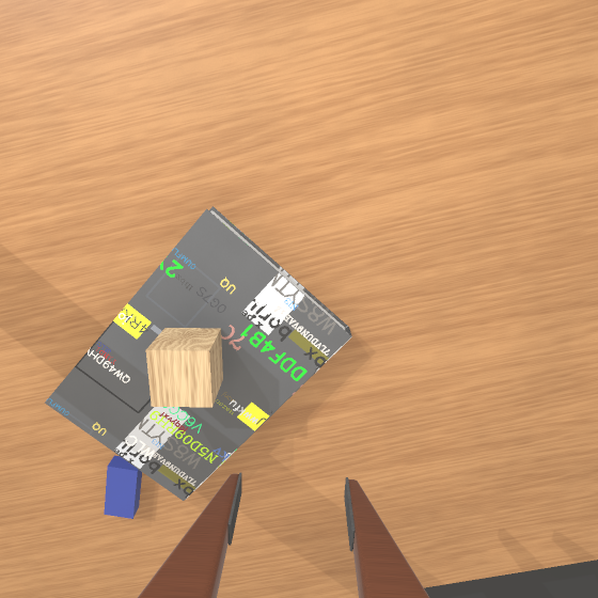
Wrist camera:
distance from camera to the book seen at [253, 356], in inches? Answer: 10.8
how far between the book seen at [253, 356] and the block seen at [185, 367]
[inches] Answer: 1.9
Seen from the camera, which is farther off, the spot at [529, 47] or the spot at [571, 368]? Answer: spot at [571, 368]
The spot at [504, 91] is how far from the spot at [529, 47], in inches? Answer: 1.0
